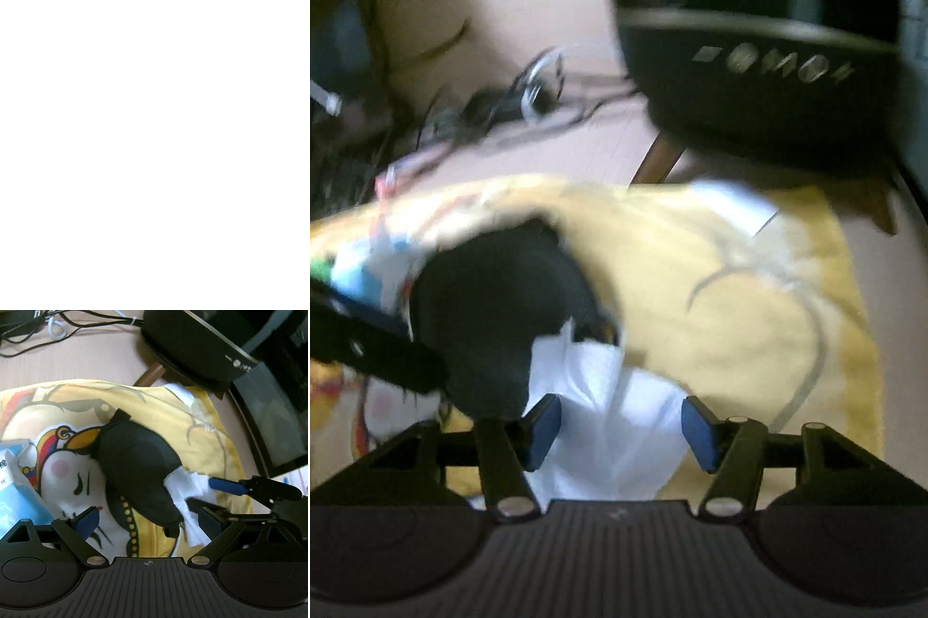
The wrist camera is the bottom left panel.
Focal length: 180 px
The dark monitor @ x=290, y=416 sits 28.2 centimeters from the camera.
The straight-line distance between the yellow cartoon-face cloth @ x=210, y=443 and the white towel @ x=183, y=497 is 12.9 centimeters.
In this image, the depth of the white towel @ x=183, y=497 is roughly 21.3 centimeters.
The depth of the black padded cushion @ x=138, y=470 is 20.2 centimeters.
